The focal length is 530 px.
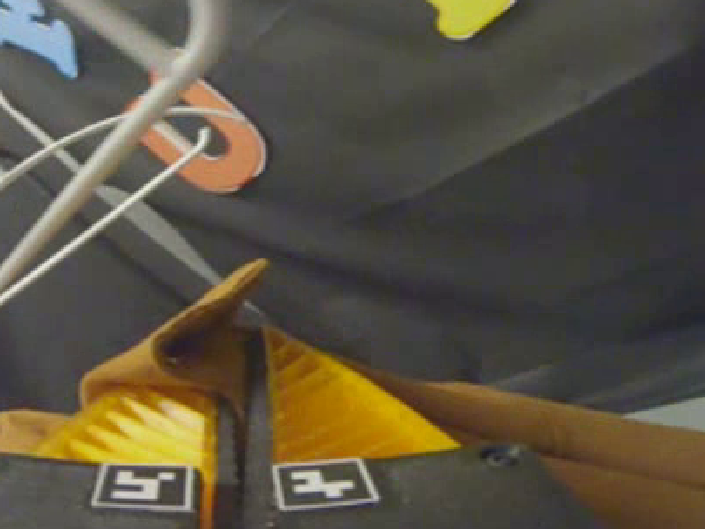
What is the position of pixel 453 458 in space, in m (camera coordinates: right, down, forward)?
(0.019, 0.039, 0.084)

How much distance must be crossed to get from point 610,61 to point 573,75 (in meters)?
0.06

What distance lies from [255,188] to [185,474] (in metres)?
0.95

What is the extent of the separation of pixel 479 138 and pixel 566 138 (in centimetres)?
13.4

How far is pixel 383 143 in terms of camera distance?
80.8 centimetres

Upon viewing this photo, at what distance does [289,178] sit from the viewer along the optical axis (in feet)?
3.07

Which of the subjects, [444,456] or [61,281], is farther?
[61,281]

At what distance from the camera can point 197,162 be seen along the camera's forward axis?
1.01 metres

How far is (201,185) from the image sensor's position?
1.06 metres

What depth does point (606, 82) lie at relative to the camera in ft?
1.92

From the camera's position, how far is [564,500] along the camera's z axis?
0.231ft

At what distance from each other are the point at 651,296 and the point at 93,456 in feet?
3.18

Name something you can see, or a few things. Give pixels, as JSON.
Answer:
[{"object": "hangers", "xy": [23, 133]}]

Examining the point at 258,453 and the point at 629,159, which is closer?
the point at 258,453

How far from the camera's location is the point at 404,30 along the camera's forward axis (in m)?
0.64

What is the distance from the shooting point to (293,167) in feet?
3.00

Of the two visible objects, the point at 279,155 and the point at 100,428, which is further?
the point at 279,155

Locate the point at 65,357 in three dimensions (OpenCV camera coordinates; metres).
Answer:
(-0.613, 0.261, 1.029)
